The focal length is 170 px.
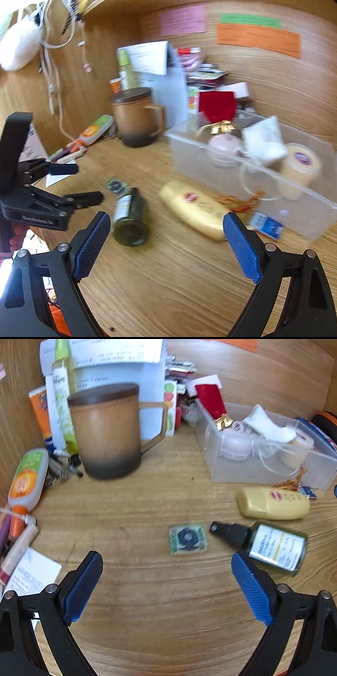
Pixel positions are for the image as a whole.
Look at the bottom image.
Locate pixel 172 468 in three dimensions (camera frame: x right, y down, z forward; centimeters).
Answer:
(0.6, -5.4, 23.7)

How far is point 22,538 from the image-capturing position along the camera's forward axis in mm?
135

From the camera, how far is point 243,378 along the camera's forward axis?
30.6 cm

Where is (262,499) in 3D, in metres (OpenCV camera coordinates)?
(0.105, -0.009, 0.171)

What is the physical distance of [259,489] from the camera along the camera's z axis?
0.593 ft

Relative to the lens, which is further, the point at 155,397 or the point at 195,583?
the point at 155,397

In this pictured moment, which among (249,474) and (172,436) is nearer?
(249,474)

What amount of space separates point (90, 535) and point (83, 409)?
130 millimetres

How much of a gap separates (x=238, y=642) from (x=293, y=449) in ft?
0.734

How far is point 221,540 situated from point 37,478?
24.0 centimetres

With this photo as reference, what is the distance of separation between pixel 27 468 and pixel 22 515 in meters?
0.077

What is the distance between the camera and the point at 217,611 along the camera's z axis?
11.8cm

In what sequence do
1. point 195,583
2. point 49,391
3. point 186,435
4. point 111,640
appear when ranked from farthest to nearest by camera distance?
point 186,435
point 49,391
point 195,583
point 111,640

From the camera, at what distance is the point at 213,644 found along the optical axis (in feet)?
0.324

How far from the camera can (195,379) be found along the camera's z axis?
26.2 centimetres

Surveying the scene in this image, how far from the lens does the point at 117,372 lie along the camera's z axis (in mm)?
199

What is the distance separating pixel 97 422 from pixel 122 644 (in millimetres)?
204

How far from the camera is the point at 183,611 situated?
11.8cm

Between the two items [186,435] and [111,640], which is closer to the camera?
[111,640]

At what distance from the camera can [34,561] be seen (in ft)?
0.433

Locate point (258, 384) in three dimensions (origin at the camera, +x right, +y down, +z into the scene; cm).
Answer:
(23.3, -31.8, 31.2)

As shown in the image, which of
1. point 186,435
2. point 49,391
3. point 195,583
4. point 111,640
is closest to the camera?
point 111,640

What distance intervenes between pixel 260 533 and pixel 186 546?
0.209 feet
